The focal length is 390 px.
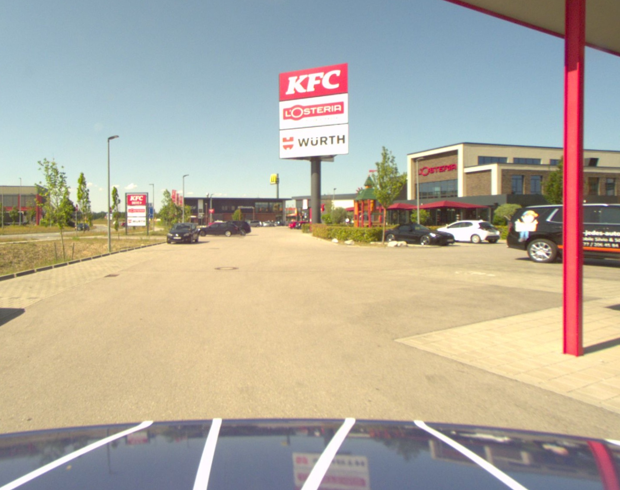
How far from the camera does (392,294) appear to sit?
347 inches

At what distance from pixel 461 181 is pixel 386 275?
120ft

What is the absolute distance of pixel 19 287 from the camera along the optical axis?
29.1 feet

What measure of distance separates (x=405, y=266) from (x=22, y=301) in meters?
11.5

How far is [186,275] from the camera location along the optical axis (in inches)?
458

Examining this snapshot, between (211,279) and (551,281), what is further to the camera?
(551,281)

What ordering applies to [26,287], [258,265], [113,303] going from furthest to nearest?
[258,265]
[26,287]
[113,303]

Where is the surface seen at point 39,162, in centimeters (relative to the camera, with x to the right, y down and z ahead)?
(-1510, -458, 1902)

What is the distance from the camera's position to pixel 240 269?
42.2 feet

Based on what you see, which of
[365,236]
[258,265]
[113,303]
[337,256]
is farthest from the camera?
[365,236]

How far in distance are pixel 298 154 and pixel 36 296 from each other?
137 ft

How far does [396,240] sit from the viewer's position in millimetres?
26754

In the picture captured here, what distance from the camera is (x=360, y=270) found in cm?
1308

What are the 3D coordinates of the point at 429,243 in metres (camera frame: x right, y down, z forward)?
(6.44, -0.19, 24.84)

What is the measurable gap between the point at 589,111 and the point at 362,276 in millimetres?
7477

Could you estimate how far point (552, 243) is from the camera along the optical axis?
1516 centimetres

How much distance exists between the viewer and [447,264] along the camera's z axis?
15429 millimetres

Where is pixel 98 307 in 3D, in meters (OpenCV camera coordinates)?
(-4.07, 1.23, 6.92)

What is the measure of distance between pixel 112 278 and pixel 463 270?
1071 cm

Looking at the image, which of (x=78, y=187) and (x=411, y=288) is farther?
(x=78, y=187)

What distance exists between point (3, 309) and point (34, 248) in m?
19.0

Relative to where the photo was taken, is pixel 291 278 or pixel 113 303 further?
pixel 291 278

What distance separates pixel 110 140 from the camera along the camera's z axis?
17940mm
